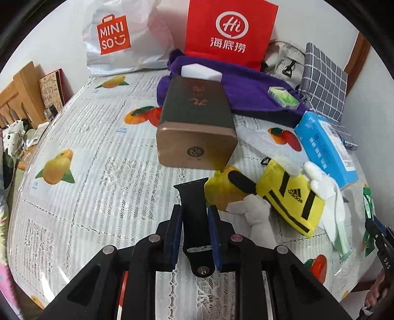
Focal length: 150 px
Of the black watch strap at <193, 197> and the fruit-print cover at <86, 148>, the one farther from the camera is the fruit-print cover.
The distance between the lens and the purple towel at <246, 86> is 12.9 inches.
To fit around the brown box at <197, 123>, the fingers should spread 2.9 inches.
